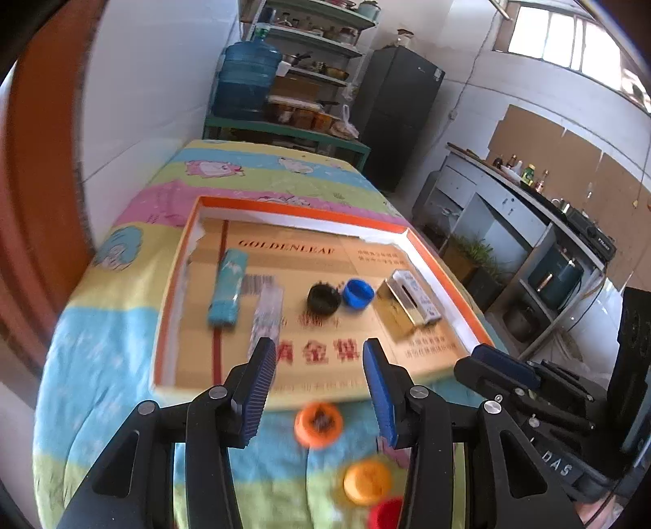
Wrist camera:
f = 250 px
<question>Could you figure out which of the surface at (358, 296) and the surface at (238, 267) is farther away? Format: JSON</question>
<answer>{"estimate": "surface at (358, 296)"}</answer>
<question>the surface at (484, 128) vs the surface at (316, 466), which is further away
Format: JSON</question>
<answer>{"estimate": "surface at (484, 128)"}</answer>
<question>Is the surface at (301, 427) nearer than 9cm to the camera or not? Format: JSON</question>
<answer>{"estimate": false}</answer>
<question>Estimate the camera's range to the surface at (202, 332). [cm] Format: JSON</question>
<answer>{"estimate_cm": 17}</answer>
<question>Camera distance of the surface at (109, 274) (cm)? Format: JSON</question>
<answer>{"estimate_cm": 17}</answer>
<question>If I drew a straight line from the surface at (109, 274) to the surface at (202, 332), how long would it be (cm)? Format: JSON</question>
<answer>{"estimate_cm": 12}</answer>
